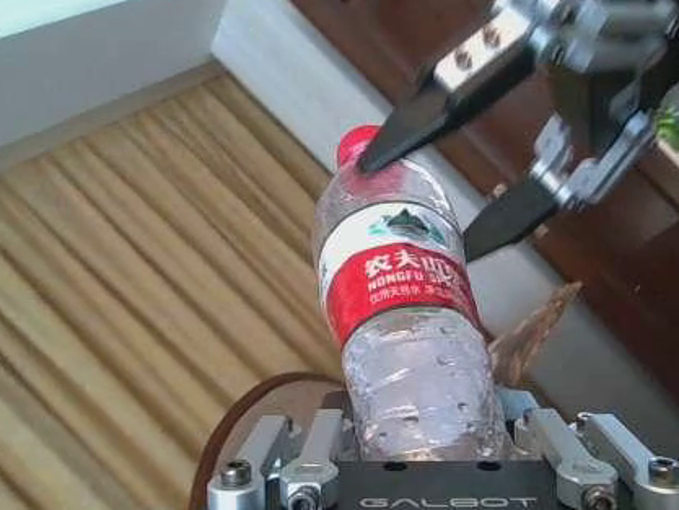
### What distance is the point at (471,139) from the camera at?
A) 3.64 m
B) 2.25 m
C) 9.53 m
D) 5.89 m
B

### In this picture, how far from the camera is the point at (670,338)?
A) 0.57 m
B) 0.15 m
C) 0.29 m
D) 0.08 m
A

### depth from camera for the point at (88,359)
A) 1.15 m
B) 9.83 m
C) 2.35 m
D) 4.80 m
C

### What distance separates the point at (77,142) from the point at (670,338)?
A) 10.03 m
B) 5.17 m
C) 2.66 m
C

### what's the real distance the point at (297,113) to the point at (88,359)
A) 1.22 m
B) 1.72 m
A

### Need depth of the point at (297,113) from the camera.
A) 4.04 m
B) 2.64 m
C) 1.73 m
B

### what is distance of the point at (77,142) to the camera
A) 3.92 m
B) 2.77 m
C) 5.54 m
B

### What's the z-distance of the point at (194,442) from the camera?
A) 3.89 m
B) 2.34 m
B

